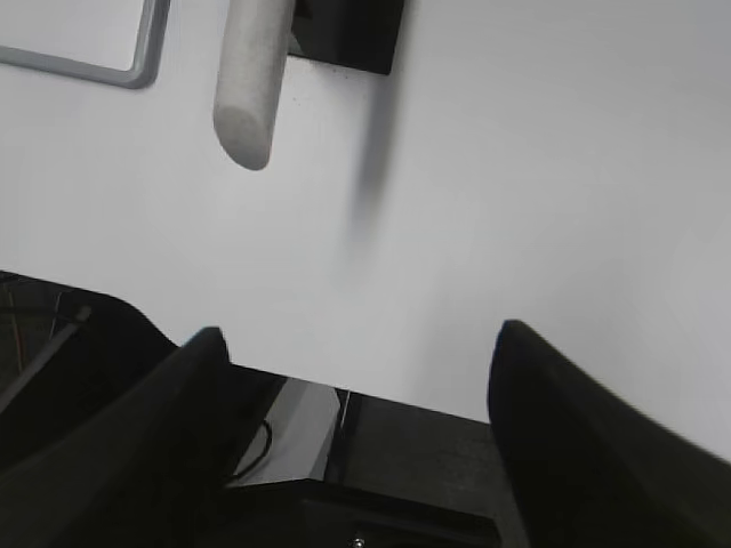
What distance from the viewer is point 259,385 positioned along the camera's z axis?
0.356 meters

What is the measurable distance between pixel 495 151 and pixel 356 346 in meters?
0.140

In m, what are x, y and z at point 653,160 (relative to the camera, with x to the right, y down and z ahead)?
(0.162, -0.053, 0.319)

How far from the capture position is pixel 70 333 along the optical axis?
34.3cm

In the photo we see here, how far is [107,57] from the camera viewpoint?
0.321 m

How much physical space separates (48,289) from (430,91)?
26.2cm

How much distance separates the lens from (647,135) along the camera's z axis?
1.044 feet

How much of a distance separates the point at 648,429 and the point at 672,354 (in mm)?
287

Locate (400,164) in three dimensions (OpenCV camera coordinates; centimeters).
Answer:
(1.9, -5.1, 32.5)

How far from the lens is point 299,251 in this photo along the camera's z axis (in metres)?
0.331

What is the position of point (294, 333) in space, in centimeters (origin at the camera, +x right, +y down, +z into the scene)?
(-4.4, 4.8, 33.6)

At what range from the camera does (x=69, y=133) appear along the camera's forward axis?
0.330 metres

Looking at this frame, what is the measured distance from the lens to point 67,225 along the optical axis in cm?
33.5

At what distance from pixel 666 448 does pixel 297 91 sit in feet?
0.945

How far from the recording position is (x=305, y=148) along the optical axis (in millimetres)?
326

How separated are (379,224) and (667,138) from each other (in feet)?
0.553

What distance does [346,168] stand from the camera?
326 millimetres

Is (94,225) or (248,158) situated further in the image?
(94,225)

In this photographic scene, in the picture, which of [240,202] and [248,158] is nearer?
[248,158]

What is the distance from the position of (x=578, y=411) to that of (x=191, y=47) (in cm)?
30.9

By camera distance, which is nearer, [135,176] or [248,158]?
[248,158]
